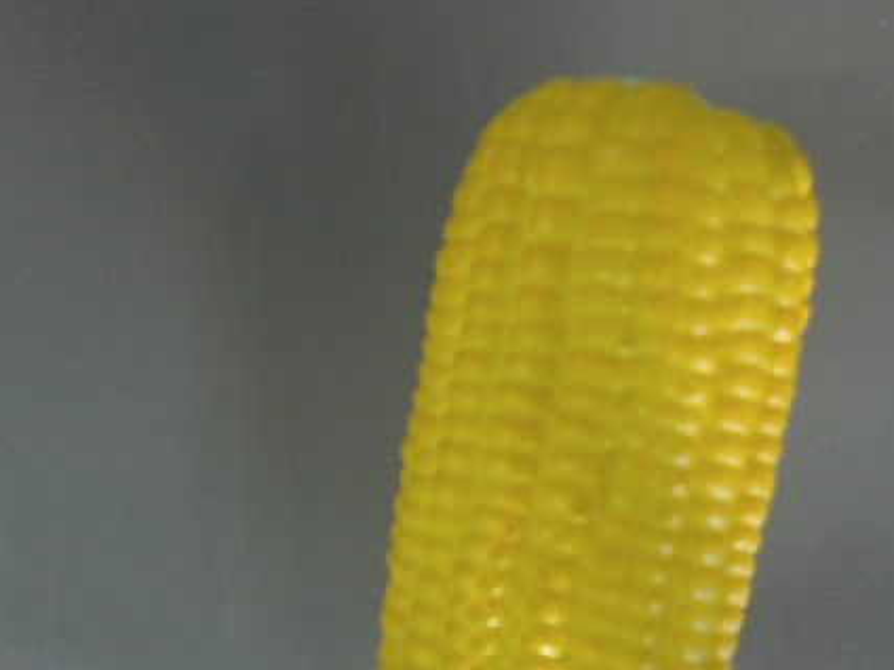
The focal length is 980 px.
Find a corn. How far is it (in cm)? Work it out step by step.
Position in the image: (616, 319)
Endpoints: (400, 487), (755, 551)
Apparent size = √((755 - 400)² + (551 - 487)²) = 361 px
Real size ≈ 4.9 cm
Distance = focal length × real size / apparent size = 980 × 4.9 / 361 = 13.3 cm
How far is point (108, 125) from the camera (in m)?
0.183
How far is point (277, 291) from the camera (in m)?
0.186
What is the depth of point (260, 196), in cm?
18.4
